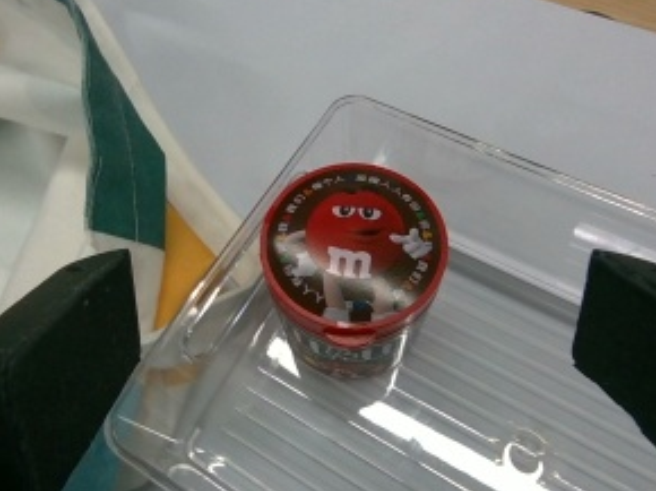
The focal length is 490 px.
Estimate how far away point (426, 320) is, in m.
0.233
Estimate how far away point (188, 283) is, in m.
0.211
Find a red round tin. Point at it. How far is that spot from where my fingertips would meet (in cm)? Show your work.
Where the fingertips would meet: at (352, 266), depth ~ 11.2 cm
Red round tin: at (351, 231), depth ~ 16.7 cm
Ahead = object depth - fingertip depth = 16.7 - 11.2 = 5.5 cm
Right of the fingertips ~ 0.4 cm
Down from the fingertips ~ -0.8 cm
Straight-line distance = sqrt(ahead**2 + right**2 + down**2) = sqrt(5.5**2 + 0.4**2 + (-0.8)**2) = 5.6 cm
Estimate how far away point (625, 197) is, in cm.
25.8
